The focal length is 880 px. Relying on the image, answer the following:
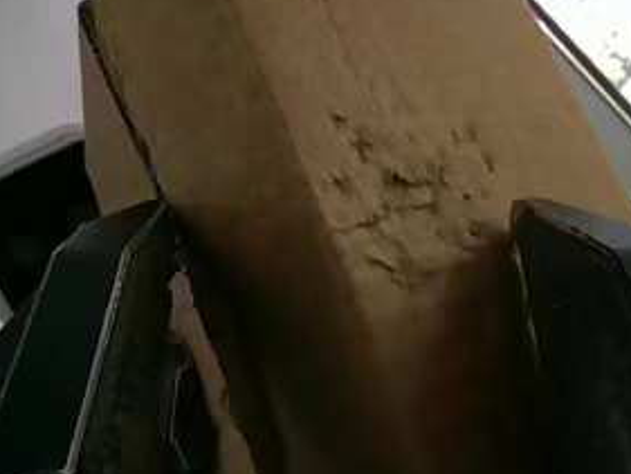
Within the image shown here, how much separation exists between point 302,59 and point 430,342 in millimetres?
32

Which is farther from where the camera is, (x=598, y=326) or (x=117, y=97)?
(x=117, y=97)

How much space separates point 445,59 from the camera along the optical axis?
11.3 centimetres

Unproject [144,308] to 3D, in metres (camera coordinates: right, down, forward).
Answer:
(-0.016, 0.007, 0.085)

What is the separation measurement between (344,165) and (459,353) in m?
0.02

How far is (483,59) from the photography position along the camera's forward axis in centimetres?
12.0

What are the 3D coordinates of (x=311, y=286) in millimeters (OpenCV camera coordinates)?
(0, 5, 84)

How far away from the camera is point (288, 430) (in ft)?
0.29

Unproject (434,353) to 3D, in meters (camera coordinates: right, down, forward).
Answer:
(0.011, 0.011, 0.085)

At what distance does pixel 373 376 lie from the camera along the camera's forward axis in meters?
0.08

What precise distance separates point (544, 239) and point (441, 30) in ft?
0.13

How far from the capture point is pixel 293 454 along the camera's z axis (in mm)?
88

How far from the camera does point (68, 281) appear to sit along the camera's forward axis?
78 millimetres

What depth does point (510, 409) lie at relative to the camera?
8.7 centimetres

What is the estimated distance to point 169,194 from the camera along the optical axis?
10.2 cm

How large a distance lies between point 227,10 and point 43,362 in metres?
0.04

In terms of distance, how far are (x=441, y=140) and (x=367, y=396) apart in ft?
0.11

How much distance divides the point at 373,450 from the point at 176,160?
0.04 m

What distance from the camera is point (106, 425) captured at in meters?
0.07
